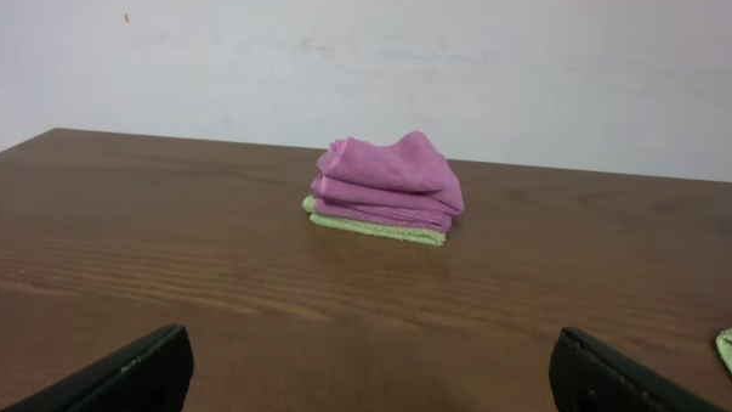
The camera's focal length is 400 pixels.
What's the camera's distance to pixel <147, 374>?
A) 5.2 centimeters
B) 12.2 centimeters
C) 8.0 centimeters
C
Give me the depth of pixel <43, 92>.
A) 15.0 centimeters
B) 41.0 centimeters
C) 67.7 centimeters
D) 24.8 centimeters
C
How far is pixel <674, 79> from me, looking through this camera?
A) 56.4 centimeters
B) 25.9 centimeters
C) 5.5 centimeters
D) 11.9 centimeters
A
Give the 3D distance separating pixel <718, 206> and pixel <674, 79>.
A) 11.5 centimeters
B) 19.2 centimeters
B
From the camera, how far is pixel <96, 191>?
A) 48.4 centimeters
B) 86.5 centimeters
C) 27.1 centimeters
A
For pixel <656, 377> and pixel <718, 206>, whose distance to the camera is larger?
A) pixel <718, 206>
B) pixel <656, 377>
A
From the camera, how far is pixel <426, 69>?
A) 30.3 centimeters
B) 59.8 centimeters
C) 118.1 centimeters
B
